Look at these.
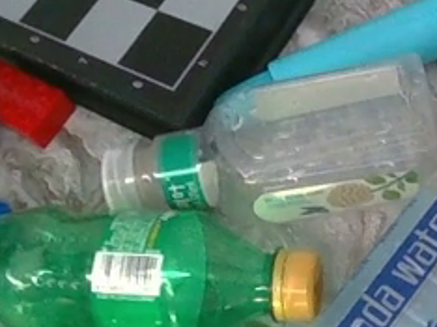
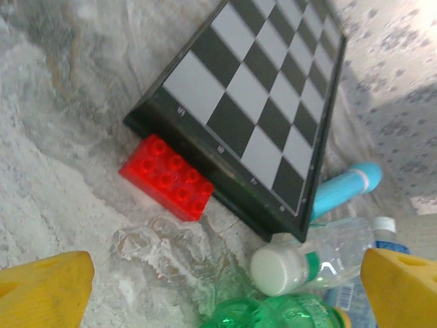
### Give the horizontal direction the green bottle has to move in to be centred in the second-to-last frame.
right

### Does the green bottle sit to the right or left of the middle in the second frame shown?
right

